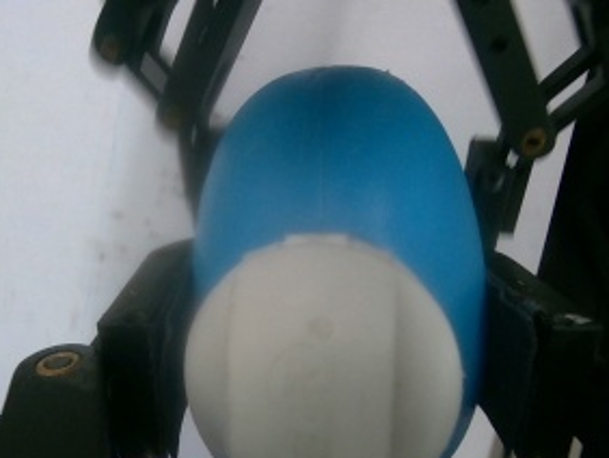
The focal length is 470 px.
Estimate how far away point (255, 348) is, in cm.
6.4
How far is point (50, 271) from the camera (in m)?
0.34
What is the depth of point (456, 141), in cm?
31.2
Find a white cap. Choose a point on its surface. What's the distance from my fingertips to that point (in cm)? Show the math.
Where the fingertips would meet: pixel (316, 290), depth: about 11.4 cm
White cap: pixel (325, 374), depth: about 6.2 cm
Ahead = object depth - fingertip depth = 6.2 - 11.4 = -5.2 cm
Right of the fingertips: about -0.3 cm
Down from the fingertips: about 0.8 cm
Total distance = sqrt(ahead^2 + right^2 + down^2) = sqrt((-5.2)^2 + (-0.3)^2 + 0.8^2) = 5.3 cm
